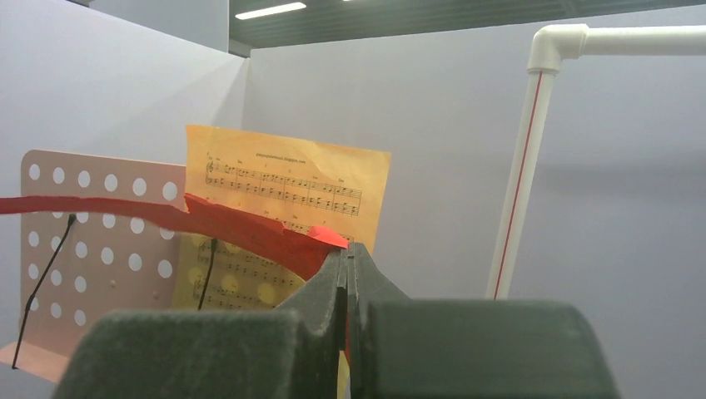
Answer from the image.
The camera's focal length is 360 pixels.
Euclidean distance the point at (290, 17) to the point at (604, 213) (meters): 2.943
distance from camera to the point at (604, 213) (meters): 0.496
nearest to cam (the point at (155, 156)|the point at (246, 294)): point at (246, 294)
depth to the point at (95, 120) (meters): 0.700
